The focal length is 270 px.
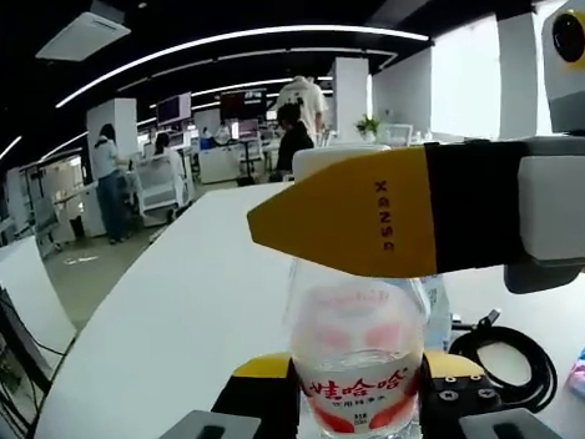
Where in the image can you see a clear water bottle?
[354, 353]

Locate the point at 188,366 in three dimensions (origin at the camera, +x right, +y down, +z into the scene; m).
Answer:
(-0.114, 0.143, 0.226)

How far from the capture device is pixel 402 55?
4380 millimetres

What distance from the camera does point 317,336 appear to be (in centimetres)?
8.7

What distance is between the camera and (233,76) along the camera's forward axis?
5233 millimetres

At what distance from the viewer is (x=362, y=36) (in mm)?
3973

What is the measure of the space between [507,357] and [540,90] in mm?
2991

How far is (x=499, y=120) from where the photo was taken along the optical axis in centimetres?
231.7

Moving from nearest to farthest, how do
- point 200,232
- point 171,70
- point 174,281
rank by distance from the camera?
1. point 174,281
2. point 200,232
3. point 171,70

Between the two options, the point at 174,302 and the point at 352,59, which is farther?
the point at 352,59

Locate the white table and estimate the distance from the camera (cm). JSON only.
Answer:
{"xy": [175, 347], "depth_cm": 25.2}

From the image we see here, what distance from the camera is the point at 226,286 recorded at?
36.3cm

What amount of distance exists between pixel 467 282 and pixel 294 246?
327 mm

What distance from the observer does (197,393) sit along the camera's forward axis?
0.193 metres

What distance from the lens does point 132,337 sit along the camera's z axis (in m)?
0.269

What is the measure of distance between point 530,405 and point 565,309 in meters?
0.183

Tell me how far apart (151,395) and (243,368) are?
0.189 meters

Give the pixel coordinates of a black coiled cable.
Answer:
(509, 359)

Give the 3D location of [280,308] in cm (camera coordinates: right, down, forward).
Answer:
(-1.7, 10.5, 30.3)

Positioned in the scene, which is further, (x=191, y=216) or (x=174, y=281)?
(x=191, y=216)
